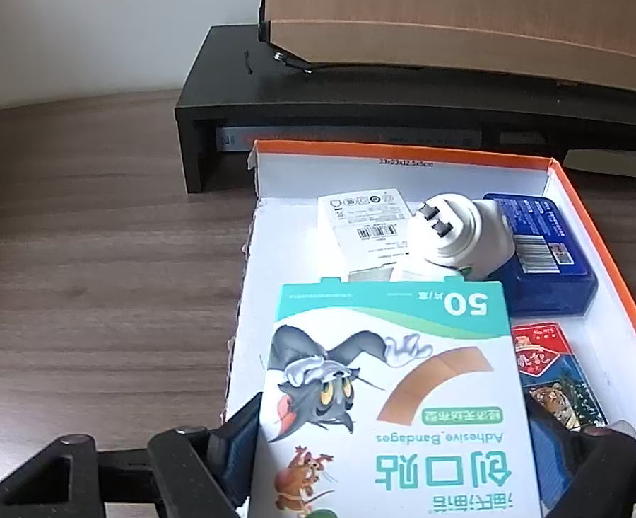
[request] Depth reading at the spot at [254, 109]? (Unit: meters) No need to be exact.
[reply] Approx. 0.37m
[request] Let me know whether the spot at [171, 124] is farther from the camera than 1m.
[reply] Nope
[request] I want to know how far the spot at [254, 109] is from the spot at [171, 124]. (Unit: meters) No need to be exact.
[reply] Approx. 0.17m
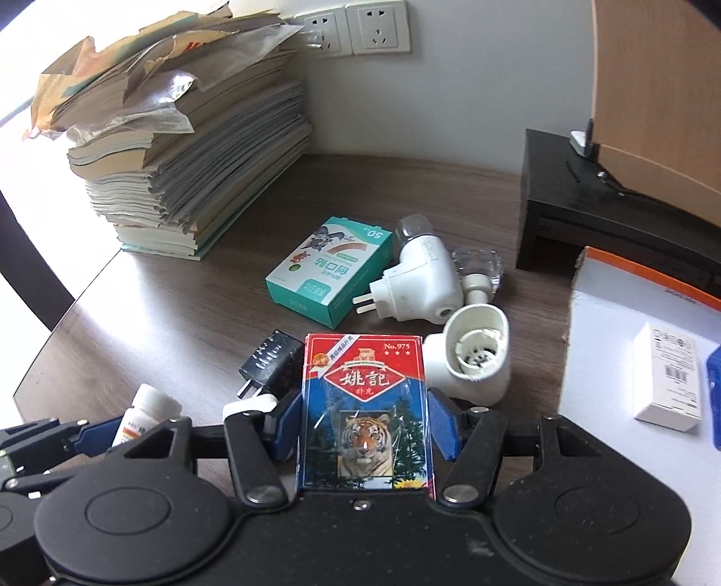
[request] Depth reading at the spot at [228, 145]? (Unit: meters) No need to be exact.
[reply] Approx. 0.35m
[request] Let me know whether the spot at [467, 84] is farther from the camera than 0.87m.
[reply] Nope
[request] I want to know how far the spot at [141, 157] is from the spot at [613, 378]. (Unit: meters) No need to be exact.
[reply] Approx. 0.47m
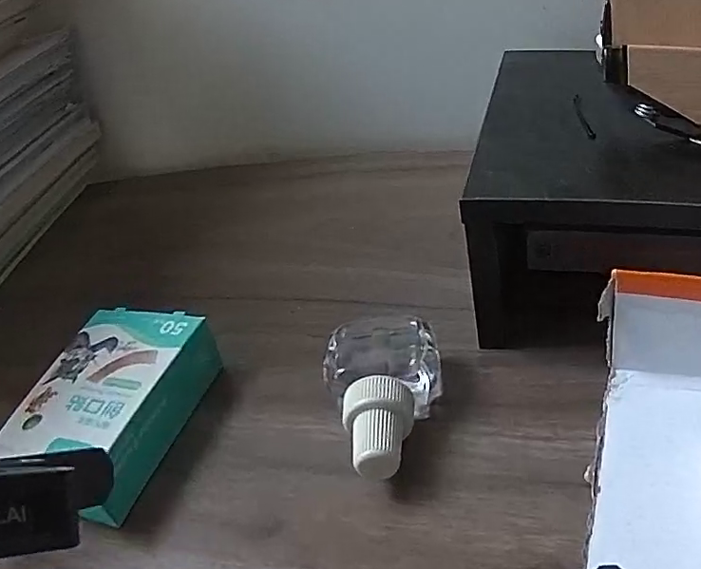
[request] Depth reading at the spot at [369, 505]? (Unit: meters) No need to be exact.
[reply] Approx. 0.26m
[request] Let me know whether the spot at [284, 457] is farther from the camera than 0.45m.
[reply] Nope
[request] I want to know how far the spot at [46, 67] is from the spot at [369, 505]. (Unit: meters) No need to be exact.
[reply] Approx. 0.43m
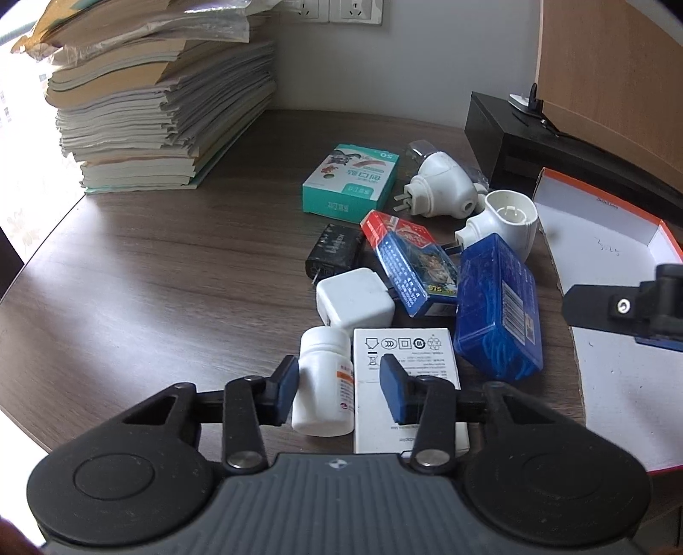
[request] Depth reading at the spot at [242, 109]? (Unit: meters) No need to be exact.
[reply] Approx. 0.38m
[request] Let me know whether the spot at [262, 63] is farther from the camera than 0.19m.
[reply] Yep
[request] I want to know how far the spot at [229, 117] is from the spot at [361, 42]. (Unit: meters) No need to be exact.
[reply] Approx. 0.26m
